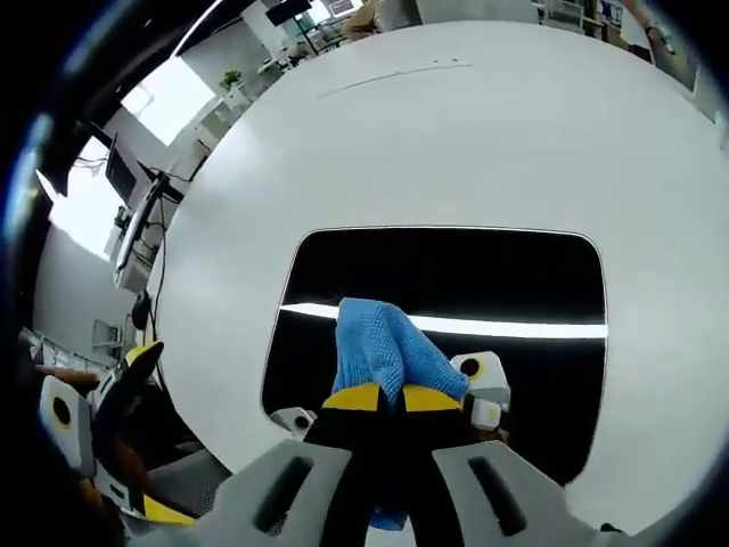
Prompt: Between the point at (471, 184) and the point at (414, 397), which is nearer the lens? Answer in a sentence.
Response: The point at (414, 397) is closer.

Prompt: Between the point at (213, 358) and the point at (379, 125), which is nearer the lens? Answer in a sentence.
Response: The point at (213, 358) is closer.

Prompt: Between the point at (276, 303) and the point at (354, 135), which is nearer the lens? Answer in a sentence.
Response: The point at (276, 303) is closer.

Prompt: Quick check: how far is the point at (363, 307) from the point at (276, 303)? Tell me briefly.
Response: About 9.9cm, straight-line.

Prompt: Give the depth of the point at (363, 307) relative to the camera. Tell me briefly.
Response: Roughly 12.7cm.

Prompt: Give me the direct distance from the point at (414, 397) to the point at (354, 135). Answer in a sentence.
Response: I'd say 26.4cm.

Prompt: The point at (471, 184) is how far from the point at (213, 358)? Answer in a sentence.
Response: That's roughly 29.1cm.

